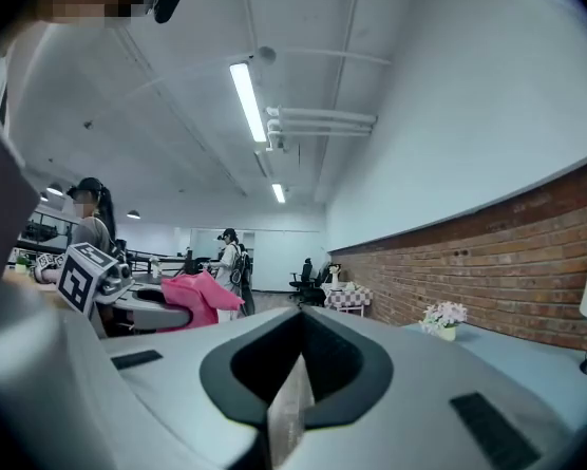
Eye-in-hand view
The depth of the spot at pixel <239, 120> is 211 cm.
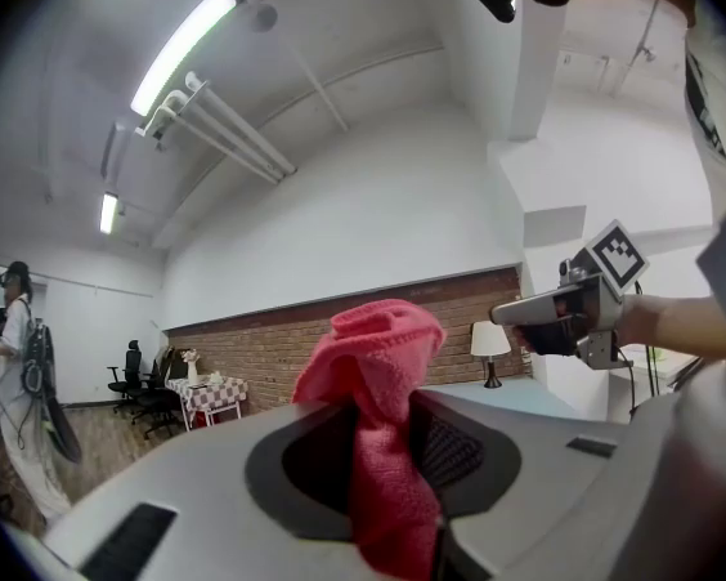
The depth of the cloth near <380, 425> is 9 cm.
